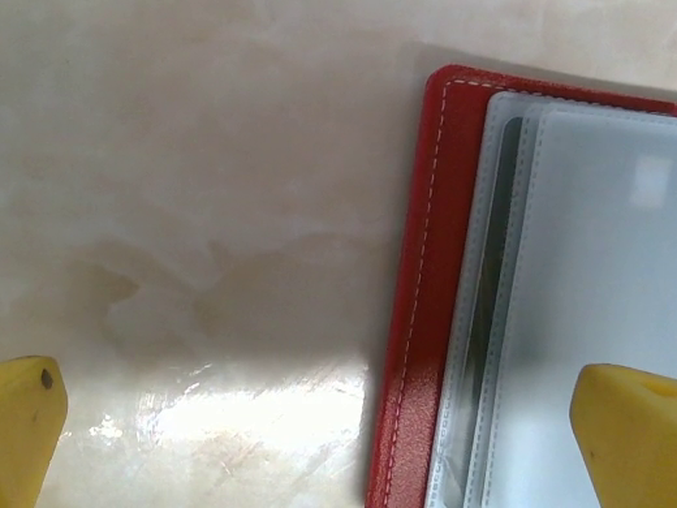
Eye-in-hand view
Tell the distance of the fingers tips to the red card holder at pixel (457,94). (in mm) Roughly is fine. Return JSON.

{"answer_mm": 64}

